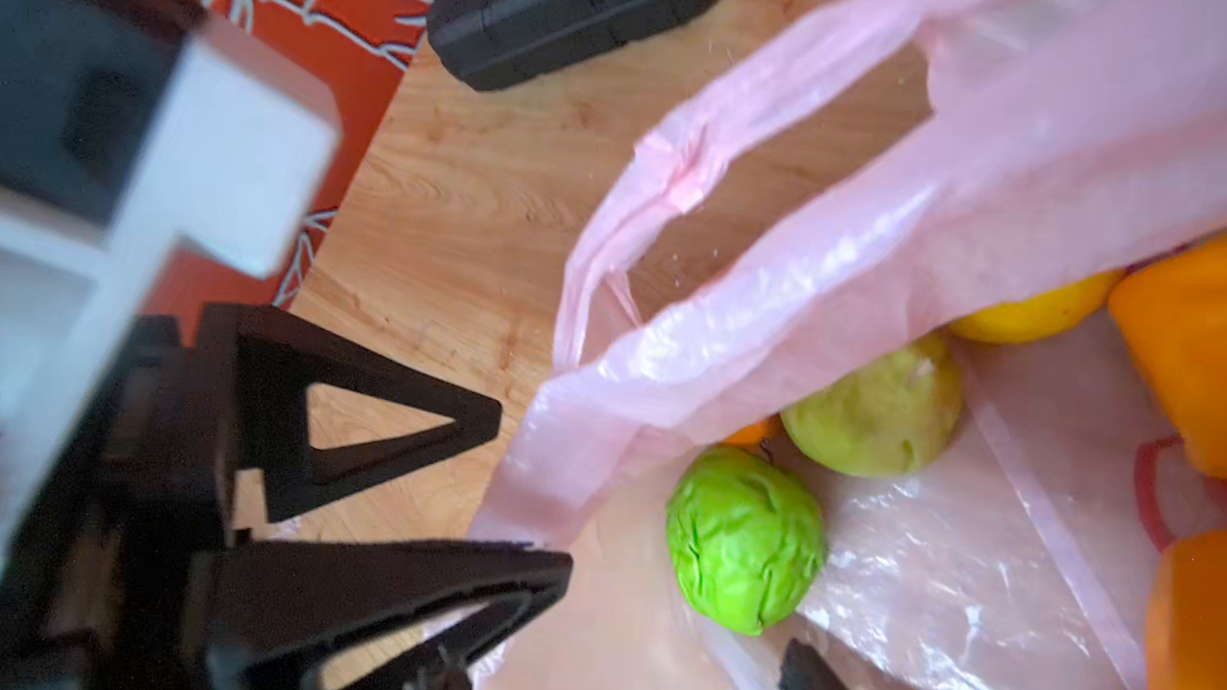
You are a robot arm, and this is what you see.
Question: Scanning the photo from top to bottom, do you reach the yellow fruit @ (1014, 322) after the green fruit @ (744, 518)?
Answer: no

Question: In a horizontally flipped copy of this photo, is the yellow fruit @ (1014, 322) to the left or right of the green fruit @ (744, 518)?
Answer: left

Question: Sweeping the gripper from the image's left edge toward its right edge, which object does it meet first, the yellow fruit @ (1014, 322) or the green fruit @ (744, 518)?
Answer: the green fruit

